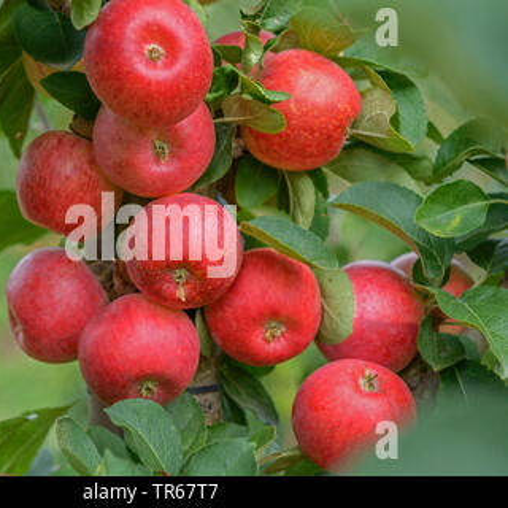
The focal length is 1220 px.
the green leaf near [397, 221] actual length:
8 cm
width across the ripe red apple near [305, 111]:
7 cm
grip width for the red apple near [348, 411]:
7 cm
